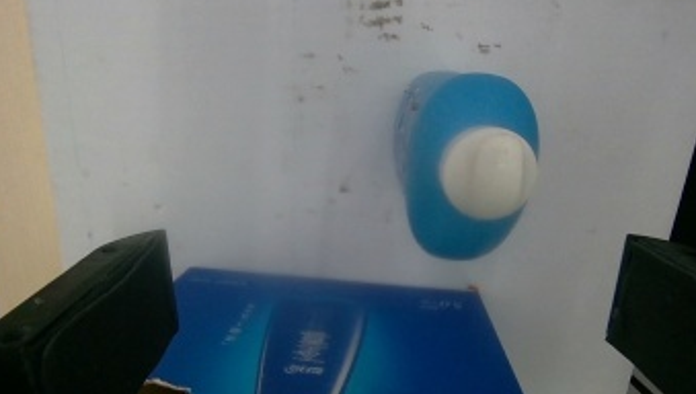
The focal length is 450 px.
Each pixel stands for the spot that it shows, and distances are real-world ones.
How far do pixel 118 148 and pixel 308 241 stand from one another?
0.564ft

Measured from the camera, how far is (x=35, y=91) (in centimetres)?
36.3

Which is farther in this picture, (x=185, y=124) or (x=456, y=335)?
(x=185, y=124)

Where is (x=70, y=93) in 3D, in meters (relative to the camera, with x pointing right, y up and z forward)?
(-0.219, 0.082, 0.351)

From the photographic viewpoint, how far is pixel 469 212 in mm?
161

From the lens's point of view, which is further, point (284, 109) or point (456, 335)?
point (284, 109)

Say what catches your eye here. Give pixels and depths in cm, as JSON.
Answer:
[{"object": "bottle", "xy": [469, 167], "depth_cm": 15.2}, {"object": "box", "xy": [352, 351], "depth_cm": 26.9}]

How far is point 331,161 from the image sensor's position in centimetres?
35.0

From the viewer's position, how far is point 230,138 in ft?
1.15

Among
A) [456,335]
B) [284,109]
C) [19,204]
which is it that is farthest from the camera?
[19,204]

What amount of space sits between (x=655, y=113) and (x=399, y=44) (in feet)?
0.64

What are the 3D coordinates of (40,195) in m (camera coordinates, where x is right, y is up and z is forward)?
(-0.268, 0.001, 0.383)

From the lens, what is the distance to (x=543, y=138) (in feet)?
1.10

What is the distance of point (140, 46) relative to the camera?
0.34m

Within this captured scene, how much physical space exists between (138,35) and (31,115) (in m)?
0.12

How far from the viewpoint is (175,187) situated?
0.36 meters

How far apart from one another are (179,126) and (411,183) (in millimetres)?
233

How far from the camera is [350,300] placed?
0.34 m
